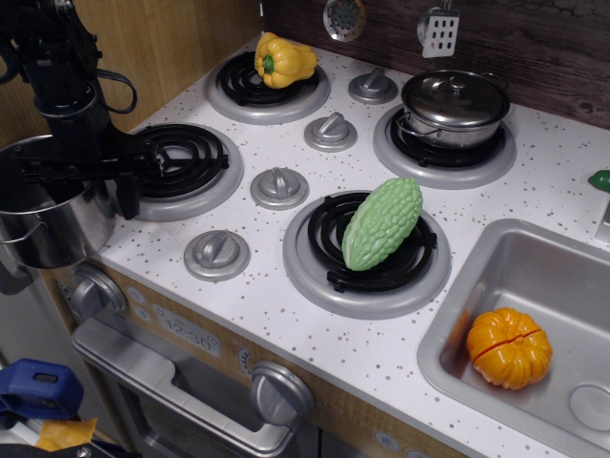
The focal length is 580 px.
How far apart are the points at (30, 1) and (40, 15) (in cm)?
0.8
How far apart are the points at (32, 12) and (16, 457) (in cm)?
21.6
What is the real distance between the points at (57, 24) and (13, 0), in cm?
4.0
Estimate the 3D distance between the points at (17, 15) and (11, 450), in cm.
21.3
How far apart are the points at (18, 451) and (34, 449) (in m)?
0.007
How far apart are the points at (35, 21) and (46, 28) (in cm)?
1.1
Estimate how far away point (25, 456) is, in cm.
25.5
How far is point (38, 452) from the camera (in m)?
0.26
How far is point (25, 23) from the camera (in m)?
0.31
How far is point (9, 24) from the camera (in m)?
0.31
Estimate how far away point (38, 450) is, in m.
0.26
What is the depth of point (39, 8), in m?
0.30
